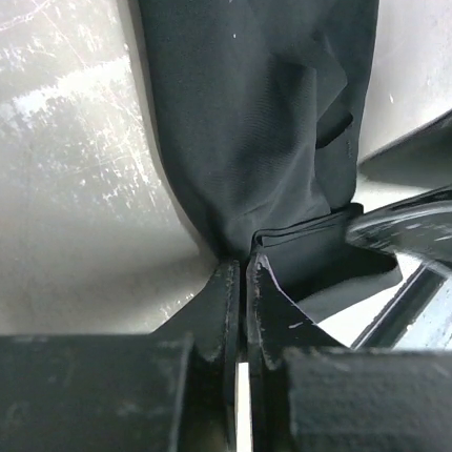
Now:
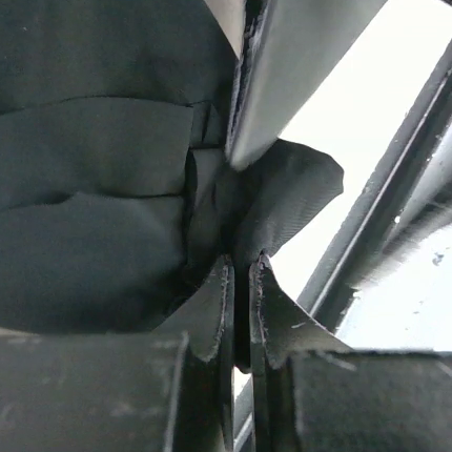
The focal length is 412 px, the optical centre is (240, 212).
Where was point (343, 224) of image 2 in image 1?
[373, 318]
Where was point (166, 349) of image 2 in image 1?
on the gripper
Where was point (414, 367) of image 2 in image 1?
on the gripper
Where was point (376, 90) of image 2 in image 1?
hidden
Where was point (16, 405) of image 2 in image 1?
on the gripper
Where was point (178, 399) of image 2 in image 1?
on the gripper
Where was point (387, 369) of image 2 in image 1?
on the gripper
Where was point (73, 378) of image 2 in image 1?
on the gripper
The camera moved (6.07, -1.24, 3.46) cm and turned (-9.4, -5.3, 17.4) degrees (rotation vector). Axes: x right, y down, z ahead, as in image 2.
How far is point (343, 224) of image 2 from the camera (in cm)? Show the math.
Same point in image 1: (373, 318)
Lens distortion: small
Corrected for the turn = (373, 318) rotated by (9.4, 5.3, -17.4) degrees = (429, 201)
Disparity in x = 429 − 343 = 86 px
Pixels from centre = 429 − 240 = 189 px
Depth = (focal length × move right − pixels from centre × move ahead) ÷ disparity = (412 × 6.07 − 189 × 3.46) ÷ 86 = (2500.84 − 653.94) ÷ 86 = 1846.9 ÷ 86 = 21.5 cm
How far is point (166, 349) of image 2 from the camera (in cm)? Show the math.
Same point in image 1: it moves with the camera, so can't triangulate
Estimated depth ≈ 3.4 cm
